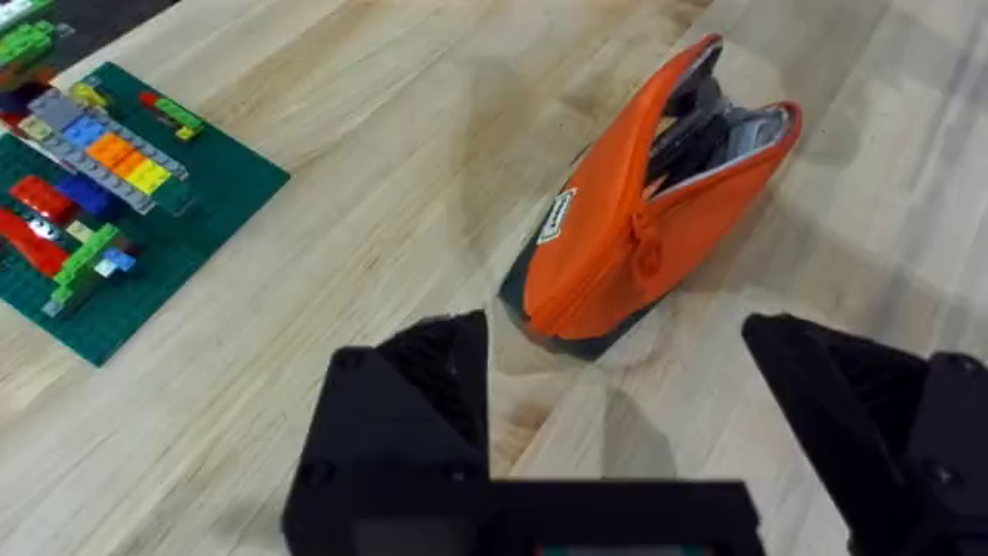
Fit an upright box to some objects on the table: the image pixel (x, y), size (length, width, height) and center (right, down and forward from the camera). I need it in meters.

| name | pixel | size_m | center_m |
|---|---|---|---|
| orange zipper pouch | [647, 203] | [0.226, 0.089, 0.105] | [0.101, -0.051, 0.351] |

